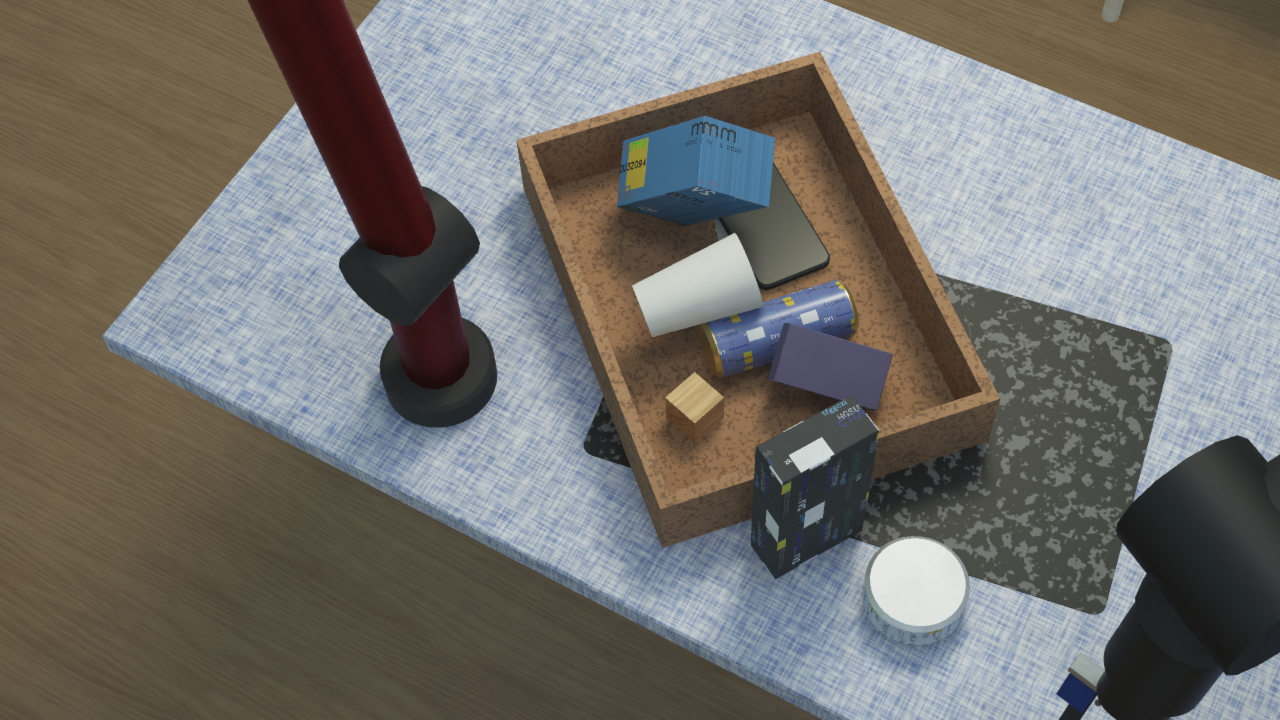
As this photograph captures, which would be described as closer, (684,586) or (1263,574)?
(1263,574)

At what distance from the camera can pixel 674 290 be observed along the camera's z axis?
5.047 feet

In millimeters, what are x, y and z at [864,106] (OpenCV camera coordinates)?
(219, -247, 1752)

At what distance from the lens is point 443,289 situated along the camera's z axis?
143.7 cm

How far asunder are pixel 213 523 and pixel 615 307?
3.453ft

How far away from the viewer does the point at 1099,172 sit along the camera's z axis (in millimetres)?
1703

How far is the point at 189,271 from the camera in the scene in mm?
1678

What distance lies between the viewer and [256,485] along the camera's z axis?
2509mm

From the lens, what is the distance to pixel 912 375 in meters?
1.591

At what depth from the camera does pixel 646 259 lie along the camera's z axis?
166.3 centimetres

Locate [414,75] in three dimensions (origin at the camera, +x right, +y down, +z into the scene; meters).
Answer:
(-0.225, -0.284, 1.790)

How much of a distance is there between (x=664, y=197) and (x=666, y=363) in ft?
0.486

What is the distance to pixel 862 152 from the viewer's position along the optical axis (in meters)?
1.629

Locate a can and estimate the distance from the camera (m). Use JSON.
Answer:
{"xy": [915, 590], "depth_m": 1.452}

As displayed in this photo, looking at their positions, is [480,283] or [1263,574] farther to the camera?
[480,283]

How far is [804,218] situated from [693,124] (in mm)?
169

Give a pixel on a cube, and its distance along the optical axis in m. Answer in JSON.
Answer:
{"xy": [694, 407], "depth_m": 1.540}

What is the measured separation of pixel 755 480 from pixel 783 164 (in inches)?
16.49

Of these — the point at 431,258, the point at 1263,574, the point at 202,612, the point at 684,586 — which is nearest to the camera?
the point at 1263,574
